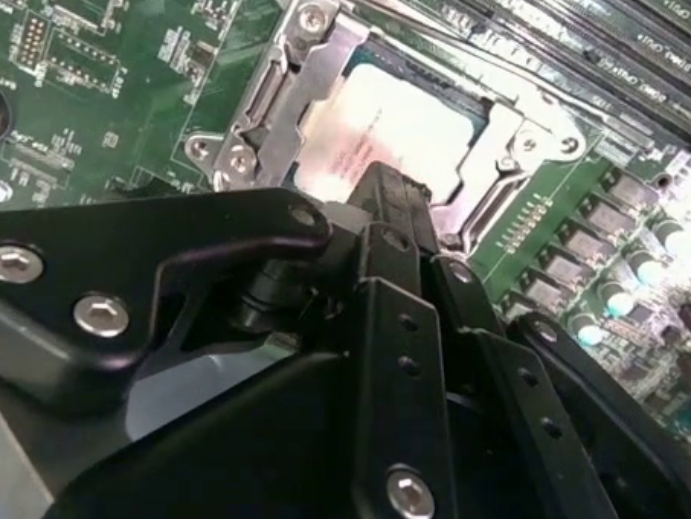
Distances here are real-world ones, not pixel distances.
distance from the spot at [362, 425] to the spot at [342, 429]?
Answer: 0.4 centimeters
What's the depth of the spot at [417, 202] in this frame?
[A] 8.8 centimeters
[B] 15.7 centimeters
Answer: [B]
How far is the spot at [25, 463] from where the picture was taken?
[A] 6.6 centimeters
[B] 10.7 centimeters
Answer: [A]
